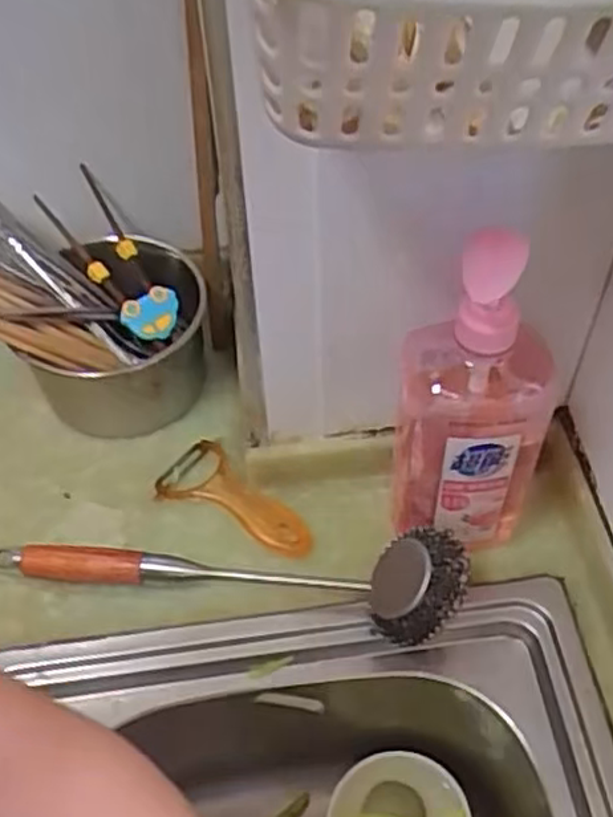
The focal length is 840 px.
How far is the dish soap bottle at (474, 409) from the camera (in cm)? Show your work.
Opposite edges: (496, 229), (467, 547)
Actual size ≈ 20.6 cm
Apparent size = sqrt((496 - 467)^2 + (547 - 229)^2) = 319 px
Depth = focal length * actual size / apparent size = 840 * 20.6 / 319 = 54.2 cm
